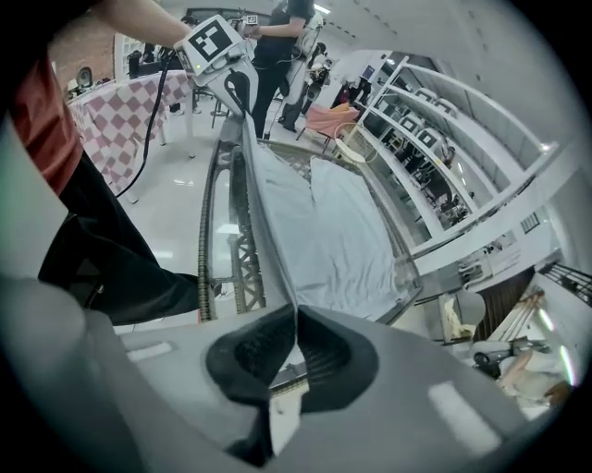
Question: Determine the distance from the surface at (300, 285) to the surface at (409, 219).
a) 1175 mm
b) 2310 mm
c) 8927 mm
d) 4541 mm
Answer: b)

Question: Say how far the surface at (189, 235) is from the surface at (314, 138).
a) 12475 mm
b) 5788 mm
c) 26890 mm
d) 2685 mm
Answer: d)

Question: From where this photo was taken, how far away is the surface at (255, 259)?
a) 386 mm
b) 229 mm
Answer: b)

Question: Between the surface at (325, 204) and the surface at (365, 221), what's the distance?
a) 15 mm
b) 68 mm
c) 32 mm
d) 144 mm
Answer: d)

